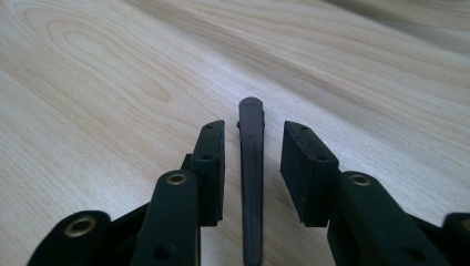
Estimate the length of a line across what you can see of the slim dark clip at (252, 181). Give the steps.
True size ≈ 1.0 cm
Endpoints: (242, 181), (263, 181)
Size in the image = 263 − 242 = 21 px
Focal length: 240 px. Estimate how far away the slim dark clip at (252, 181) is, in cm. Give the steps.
Distance from the camera = focal length × true size / size in the image = 240 × 1.0 / 21 = 11.4 cm
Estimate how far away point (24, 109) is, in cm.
15.2
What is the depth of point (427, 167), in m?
0.11
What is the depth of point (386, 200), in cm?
6.1
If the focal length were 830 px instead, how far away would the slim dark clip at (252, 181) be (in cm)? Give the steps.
Distance from the camera = focal length × true size / size in the image = 830 × 1.0 / 21 = 39.5 cm
